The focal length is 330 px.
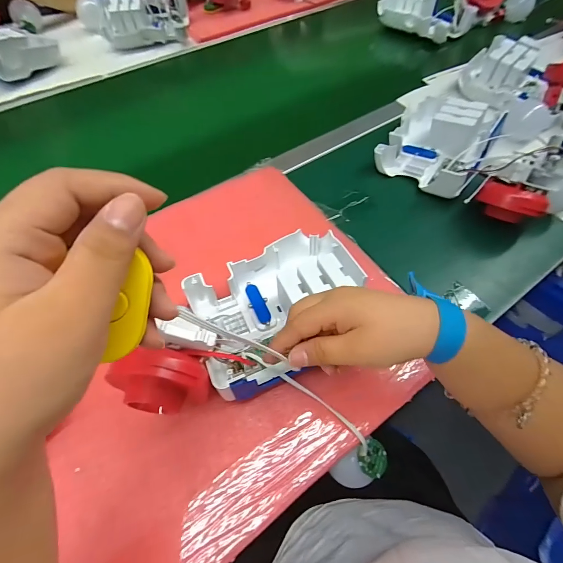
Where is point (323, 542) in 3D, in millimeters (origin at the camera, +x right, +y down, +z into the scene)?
(44, 274, 342)

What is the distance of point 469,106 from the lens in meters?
0.509

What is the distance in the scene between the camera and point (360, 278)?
345 millimetres

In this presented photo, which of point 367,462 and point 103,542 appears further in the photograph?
point 367,462

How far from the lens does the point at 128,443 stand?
1.004ft

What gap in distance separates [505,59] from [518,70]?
0.036m

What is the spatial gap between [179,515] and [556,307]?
75.4cm

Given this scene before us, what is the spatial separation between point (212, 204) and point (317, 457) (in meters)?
0.346

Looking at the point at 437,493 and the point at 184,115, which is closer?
the point at 437,493

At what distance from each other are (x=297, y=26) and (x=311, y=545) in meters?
1.146

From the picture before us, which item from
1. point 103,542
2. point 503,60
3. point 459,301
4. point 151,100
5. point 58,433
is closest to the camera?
point 103,542

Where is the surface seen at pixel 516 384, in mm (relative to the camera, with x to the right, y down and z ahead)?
(175, 76, 242)

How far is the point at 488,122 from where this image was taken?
1.689 feet

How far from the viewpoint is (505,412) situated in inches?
9.61

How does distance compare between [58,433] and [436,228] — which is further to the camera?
[436,228]

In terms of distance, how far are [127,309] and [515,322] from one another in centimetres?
84.8

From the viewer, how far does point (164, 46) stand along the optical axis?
2.390 feet

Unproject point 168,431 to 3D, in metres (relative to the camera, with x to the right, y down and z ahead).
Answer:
(-0.109, 0.143, 0.312)

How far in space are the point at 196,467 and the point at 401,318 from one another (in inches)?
8.91

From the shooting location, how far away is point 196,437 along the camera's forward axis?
1.014 ft

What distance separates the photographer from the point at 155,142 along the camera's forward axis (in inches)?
37.35

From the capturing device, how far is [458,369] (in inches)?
10.36

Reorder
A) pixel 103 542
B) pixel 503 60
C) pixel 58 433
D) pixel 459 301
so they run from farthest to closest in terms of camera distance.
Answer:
pixel 503 60, pixel 459 301, pixel 58 433, pixel 103 542
